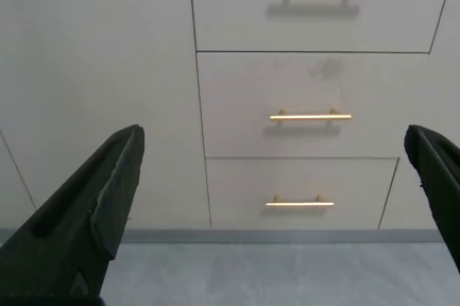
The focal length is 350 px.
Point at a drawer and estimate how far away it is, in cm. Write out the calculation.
Position in the image: (254, 17)
Edges: (193, 2), (442, 2)
Apparent size = 442 - 193 = 249 px
Physical size ≈ 39.0 cm
Distance = focal length * physical size / apparent size = 350 * 39.0 / 249 = 54.8 cm
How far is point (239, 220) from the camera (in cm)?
84.7
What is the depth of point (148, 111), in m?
0.655
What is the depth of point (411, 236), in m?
0.893
